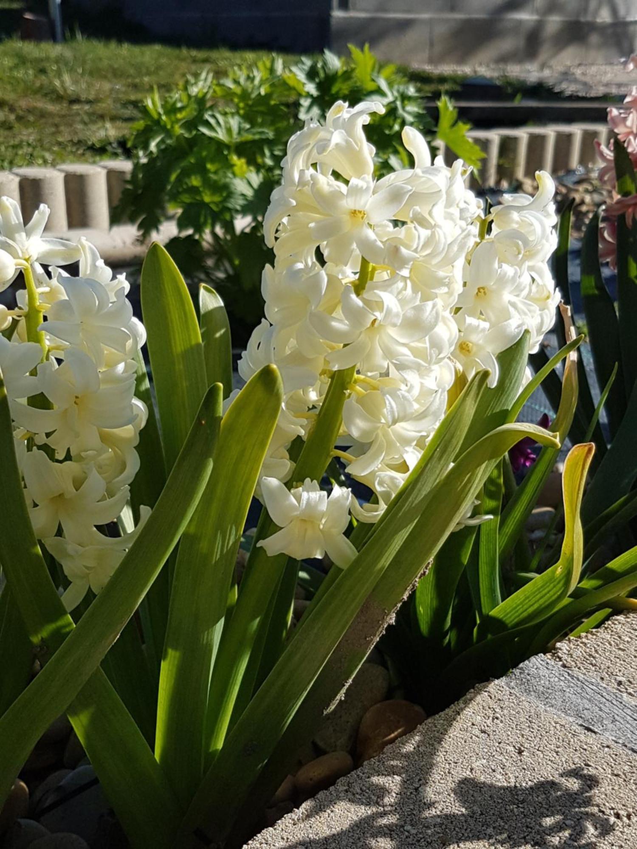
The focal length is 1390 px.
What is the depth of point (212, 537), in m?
0.51
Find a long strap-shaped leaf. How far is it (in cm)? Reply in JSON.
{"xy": [209, 580], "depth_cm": 51.2}
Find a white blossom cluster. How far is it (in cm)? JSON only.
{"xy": [384, 309], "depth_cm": 46.3}
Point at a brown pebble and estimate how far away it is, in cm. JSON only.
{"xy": [386, 726], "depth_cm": 63.8}
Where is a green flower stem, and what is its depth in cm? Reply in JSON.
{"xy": [270, 568], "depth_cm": 52.8}
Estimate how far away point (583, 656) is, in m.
0.61
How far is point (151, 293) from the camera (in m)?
0.55
